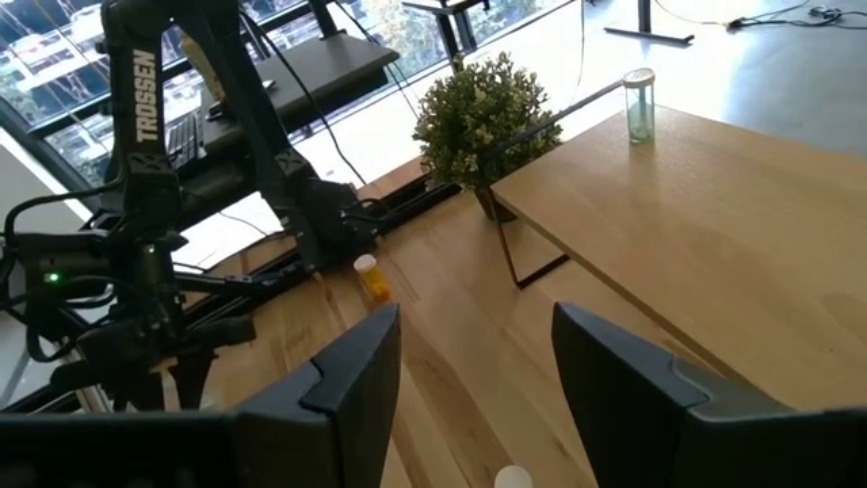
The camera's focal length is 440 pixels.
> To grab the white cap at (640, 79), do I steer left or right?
right
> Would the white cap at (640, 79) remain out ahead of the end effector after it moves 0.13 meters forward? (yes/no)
Yes.
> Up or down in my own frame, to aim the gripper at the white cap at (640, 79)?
Up.
